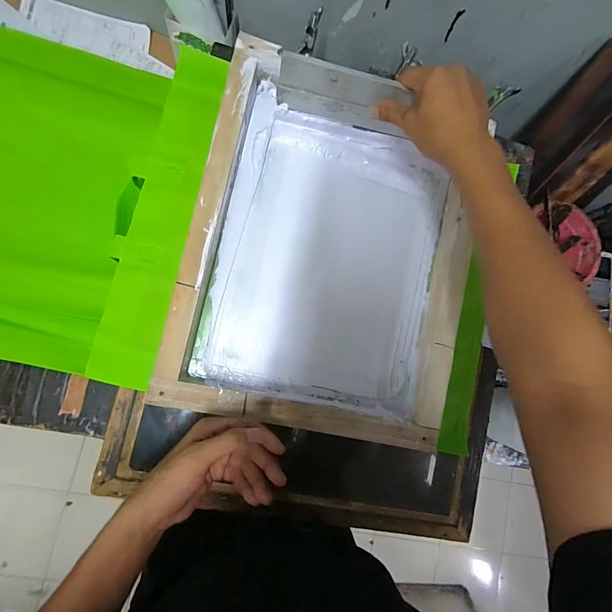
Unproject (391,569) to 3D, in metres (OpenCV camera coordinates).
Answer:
(0.350, 1.073, 1.298)

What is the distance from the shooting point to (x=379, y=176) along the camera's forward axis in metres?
0.453

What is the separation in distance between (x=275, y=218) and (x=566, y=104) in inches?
18.67

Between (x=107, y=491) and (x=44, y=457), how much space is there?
4.001ft

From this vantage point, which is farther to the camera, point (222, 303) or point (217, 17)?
point (217, 17)

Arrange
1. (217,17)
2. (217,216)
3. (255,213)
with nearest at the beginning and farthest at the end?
1. (217,216)
2. (255,213)
3. (217,17)

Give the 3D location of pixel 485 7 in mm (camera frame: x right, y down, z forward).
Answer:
(238, -396, 422)

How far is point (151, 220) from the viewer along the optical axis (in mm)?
409

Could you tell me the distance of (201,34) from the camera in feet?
1.601

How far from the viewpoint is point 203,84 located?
416mm

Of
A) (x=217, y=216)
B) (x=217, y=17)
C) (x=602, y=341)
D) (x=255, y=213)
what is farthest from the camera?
(x=217, y=17)

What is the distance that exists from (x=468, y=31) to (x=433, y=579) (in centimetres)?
174.5

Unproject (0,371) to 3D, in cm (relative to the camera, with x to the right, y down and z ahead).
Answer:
(-48.1, 10.3, 50.2)

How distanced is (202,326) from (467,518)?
1.467ft

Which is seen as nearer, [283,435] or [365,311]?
[365,311]

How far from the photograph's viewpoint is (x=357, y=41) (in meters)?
0.507

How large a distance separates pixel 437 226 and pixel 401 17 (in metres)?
0.304

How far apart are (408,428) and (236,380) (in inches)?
8.84

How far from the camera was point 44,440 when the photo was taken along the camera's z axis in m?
1.249

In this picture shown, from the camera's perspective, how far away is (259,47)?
0.402m

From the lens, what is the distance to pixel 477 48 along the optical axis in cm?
47.4

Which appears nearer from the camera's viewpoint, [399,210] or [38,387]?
[399,210]

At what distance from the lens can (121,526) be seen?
0.918ft
